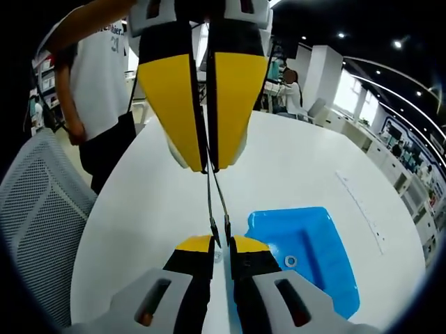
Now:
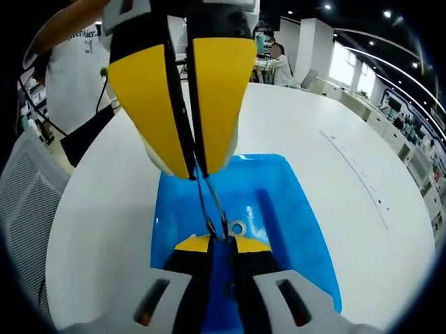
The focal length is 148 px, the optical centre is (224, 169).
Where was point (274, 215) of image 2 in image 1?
[313, 249]
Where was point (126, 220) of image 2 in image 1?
hidden
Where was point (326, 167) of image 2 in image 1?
[341, 208]
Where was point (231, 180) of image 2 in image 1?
[288, 225]
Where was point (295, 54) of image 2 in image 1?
[304, 80]
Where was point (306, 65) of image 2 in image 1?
[314, 92]
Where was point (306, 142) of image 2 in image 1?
[327, 185]
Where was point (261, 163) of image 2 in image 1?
[311, 214]
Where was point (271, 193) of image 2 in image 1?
[311, 234]
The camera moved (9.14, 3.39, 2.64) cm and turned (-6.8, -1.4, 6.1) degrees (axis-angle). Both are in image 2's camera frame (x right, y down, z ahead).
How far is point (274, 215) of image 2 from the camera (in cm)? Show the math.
In image 1: (313, 249)
Lens distortion: too large to triangulate
Estimated depth ≈ 14.7 cm
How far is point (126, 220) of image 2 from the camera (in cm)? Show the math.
In image 1: hidden, so can't triangulate
Estimated depth ≈ 13.7 cm
